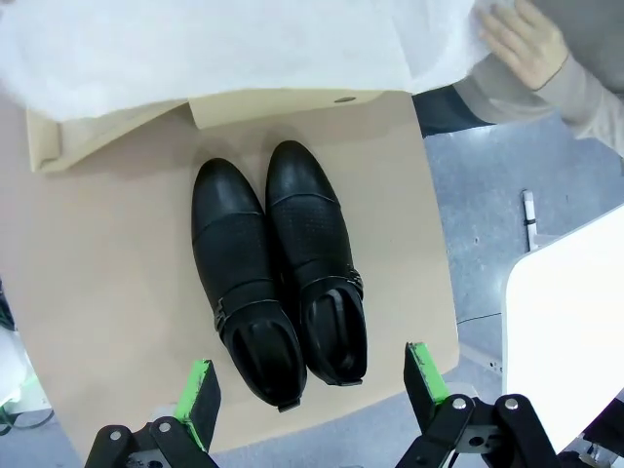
Operator: What distance separates the spot at pixel (x=218, y=366) from the camera? Round it.
Robot: 41 cm
Operator: Tell me the distance from the camera to the spot at pixel (x=358, y=308). Round it.
Robot: 35 cm
Operator: Guess how far the spot at pixel (x=10, y=260) is from the lens. Round it.
Robot: 34 cm
Operator: distance from camera to the spot at pixel (x=549, y=387)? Round it.
Robot: 56 cm
Operator: How far from the camera would you say the spot at pixel (x=312, y=228) is? Round it.
Robot: 36 cm
